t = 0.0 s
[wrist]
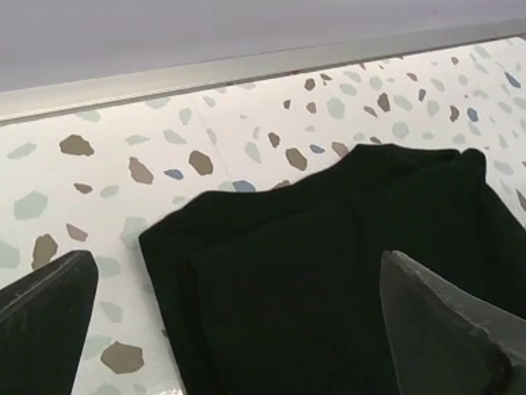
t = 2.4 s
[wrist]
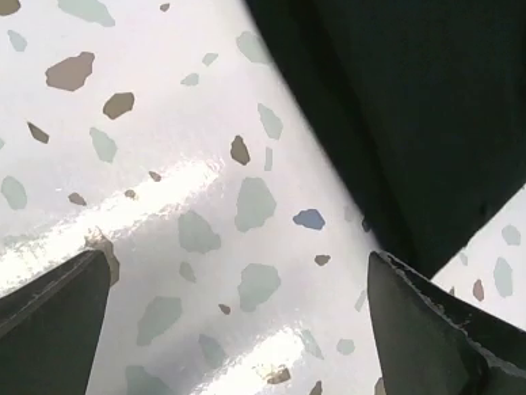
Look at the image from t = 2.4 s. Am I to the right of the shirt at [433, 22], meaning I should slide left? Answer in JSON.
{"result": false}

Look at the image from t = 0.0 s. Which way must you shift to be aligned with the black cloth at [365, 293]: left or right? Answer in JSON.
{"result": "right"}

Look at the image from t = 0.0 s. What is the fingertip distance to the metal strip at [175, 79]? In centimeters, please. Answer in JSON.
{"result_cm": 25}

